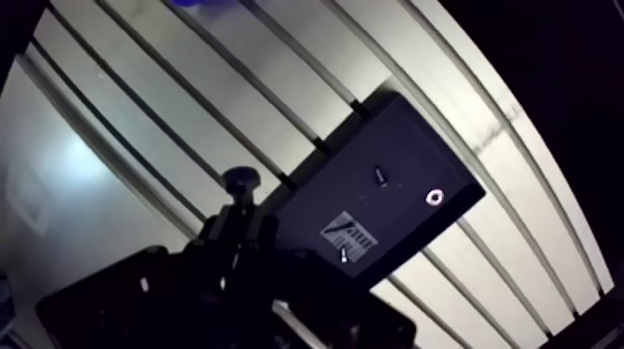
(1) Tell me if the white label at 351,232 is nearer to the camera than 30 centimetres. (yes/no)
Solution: No.
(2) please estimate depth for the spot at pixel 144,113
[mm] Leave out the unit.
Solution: 341
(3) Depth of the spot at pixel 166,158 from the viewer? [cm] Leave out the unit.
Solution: 35.6
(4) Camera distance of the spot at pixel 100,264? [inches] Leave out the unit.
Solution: 16.2
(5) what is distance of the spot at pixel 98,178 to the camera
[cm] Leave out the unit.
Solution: 36.1
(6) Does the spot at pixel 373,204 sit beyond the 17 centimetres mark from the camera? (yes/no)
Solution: Yes.
